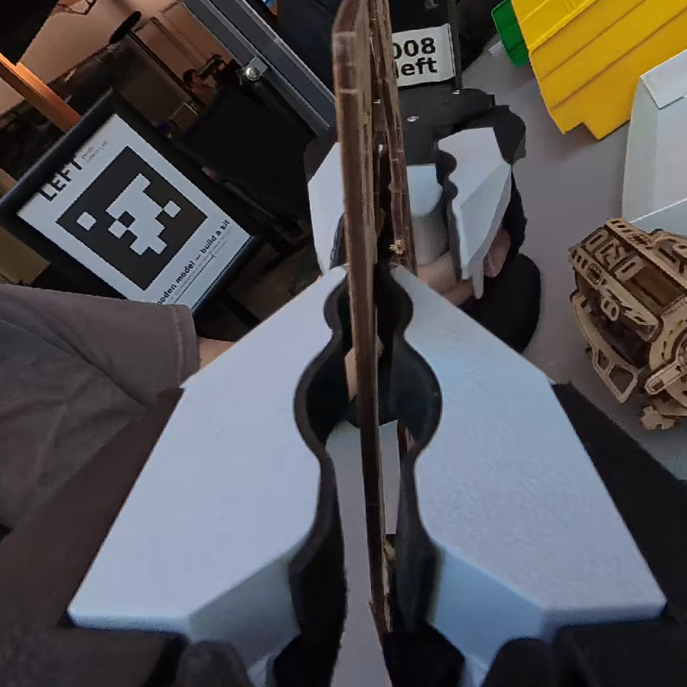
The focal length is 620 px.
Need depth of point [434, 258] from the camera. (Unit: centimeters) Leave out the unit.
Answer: 28.5
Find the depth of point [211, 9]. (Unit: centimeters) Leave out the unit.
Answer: 82.9
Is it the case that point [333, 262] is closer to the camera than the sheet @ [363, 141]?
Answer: No.
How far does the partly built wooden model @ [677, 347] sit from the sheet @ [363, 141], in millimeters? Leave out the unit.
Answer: 186
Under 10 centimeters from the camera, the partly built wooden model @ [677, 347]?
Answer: No.
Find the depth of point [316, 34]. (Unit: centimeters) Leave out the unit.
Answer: 96.6
